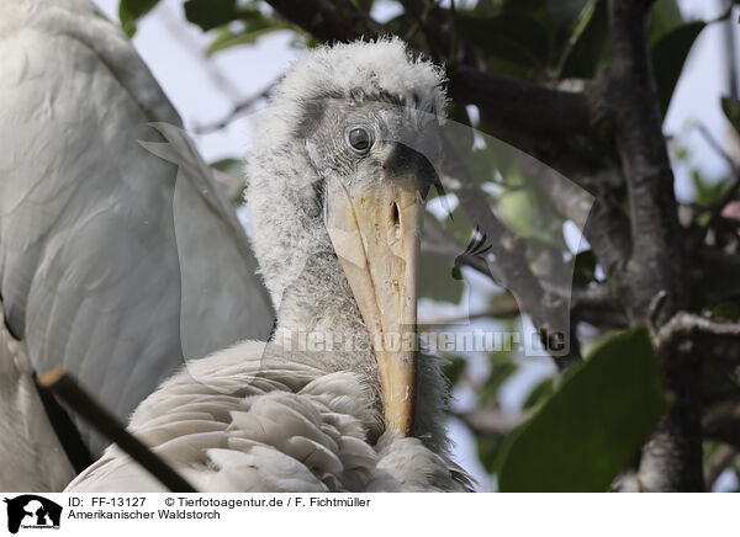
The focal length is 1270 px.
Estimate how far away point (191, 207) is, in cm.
115.2
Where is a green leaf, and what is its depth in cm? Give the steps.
Location: (588, 421)
Edges: (521, 490), (654, 351)
Apparent span = √((654 − 521)² + (490 − 351)²) = 192 px
Physical span ≈ 9.8 cm
Distance from the camera = focal length × physical span ÷ apparent span = 1270 × 9.8 ÷ 192 = 64.8 cm
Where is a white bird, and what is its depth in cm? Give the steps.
Location: (322, 291)
Edges: (267, 490), (392, 40)
Apparent span = √((392 − 267)² + (490 − 40)²) = 467 px
Physical span ≈ 35.8 cm
Distance from the camera = focal length × physical span ÷ apparent span = 1270 × 35.8 ÷ 467 = 97.4 cm
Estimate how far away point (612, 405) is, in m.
0.641
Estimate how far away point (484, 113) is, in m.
1.155
